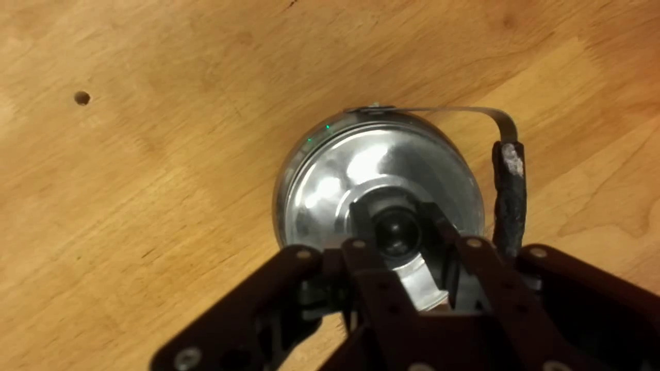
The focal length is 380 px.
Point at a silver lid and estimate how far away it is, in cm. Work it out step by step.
Position in the image: (367, 152)
Edges: (277, 186), (468, 168)
Span in the image = sqrt((468 - 277)**2 + (186 - 168)**2) = 192 px
Physical span ~ 9.3 cm
Depth = focal length * physical span / span in the image = 380 * 9.3 / 192 = 18.4 cm
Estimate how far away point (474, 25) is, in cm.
24.9
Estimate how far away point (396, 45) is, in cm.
24.9
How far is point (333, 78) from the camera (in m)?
0.251
